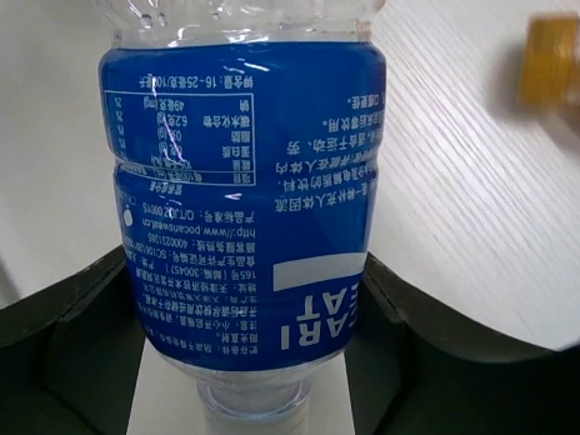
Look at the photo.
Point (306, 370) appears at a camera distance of 12 centimetres.
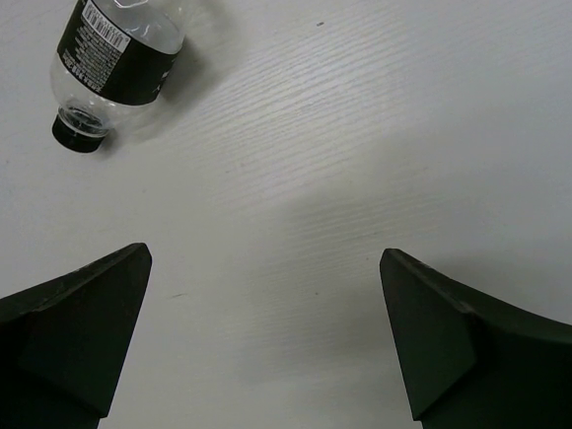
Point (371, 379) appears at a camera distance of 26 centimetres.
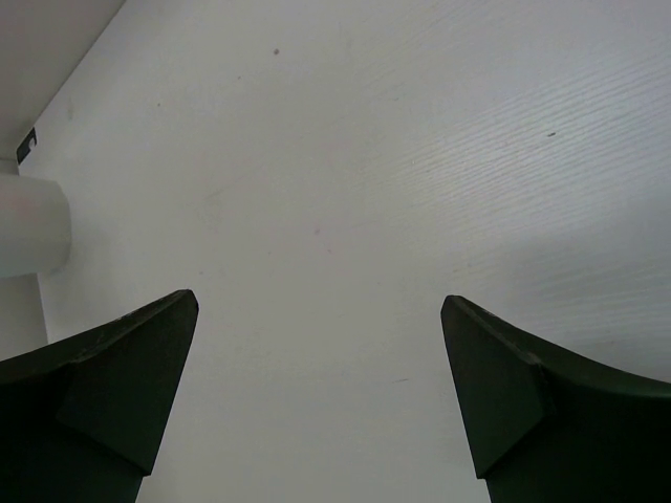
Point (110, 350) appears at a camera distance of 9 centimetres.
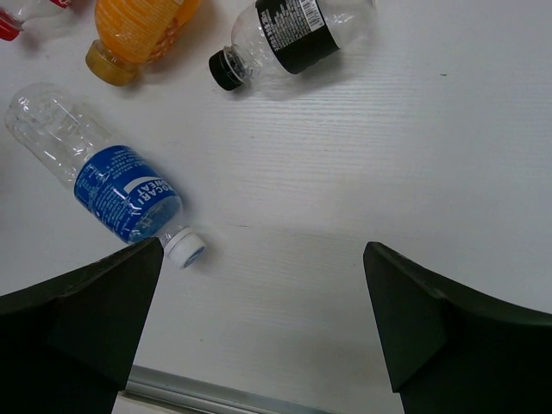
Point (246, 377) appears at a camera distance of 32 centimetres.
